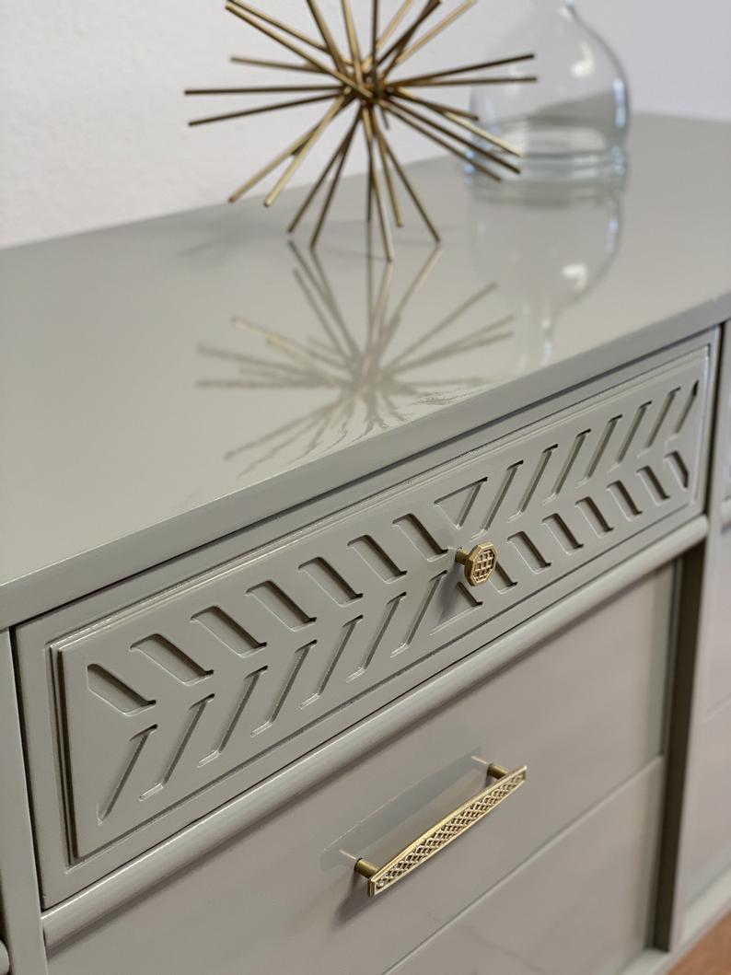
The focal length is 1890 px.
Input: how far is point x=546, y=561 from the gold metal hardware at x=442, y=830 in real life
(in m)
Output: 0.20 m.
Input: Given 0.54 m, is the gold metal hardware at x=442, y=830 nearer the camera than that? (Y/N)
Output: N.
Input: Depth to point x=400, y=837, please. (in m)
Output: 1.27 m.
